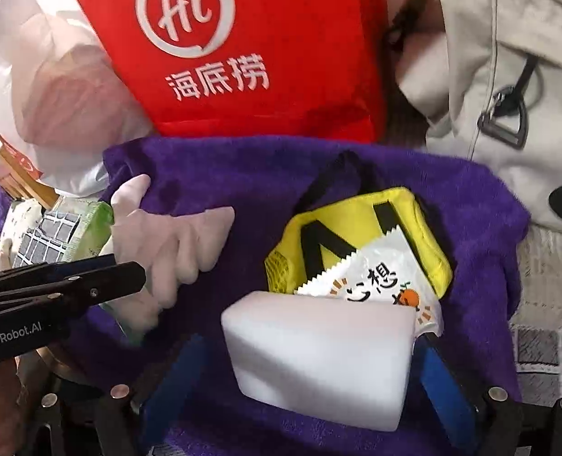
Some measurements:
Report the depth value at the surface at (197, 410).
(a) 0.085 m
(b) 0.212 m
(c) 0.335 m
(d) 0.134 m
d
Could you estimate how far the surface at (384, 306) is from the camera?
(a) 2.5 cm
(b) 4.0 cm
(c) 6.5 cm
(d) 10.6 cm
d
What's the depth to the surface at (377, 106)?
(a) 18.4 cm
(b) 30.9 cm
a
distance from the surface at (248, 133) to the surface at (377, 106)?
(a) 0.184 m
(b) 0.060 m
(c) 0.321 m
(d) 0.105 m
d
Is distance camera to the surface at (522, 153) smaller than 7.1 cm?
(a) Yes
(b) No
b
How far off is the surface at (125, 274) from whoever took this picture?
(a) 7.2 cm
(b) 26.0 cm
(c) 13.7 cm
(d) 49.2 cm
c
